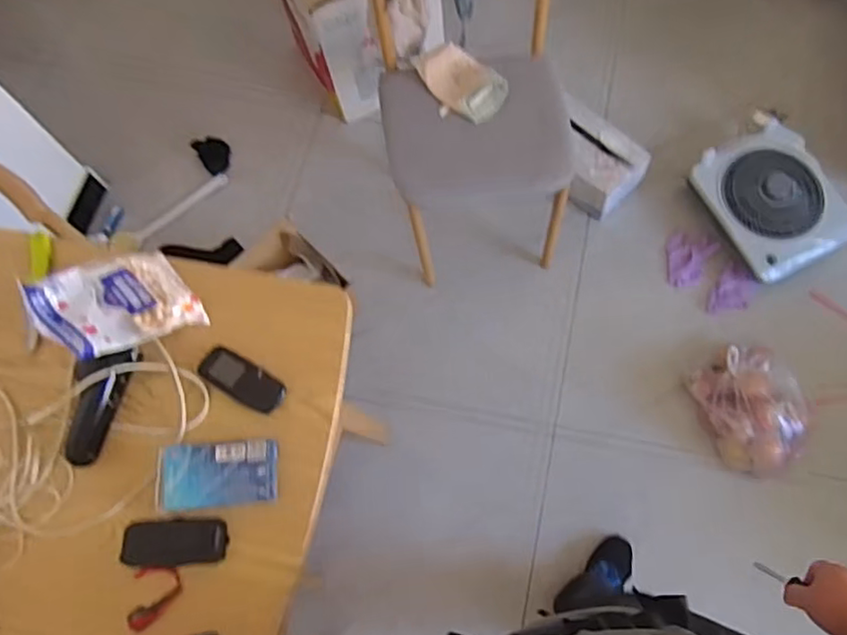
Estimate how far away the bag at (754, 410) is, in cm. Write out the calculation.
Edge pixels: (721, 350), (783, 467)
True size ≈ 31.1 cm
Size in the image = √((783 - 721)² + (467 - 350)²) = 132 px
Focal length ≈ 610 px
Depth = focal length · true size / size in the image = 610 · 31.1 / 132 = 143.7 cm
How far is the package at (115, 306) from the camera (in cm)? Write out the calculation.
Edge pixels: (31, 323), (189, 286)
True size ≈ 18.7 cm
Size in the image = √((189 - 31)² + (323 - 286)²) = 162 px
Depth = focal length · true size / size in the image = 610 · 18.7 / 162 = 70.4 cm
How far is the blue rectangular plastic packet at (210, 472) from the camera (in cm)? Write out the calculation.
Edge pixels: (157, 480), (278, 473)
True size ≈ 13.7 cm
Size in the image = √((278 - 157)² + (480 - 473)²) = 121 px
Depth = focal length · true size / size in the image = 610 · 13.7 / 121 = 69.1 cm
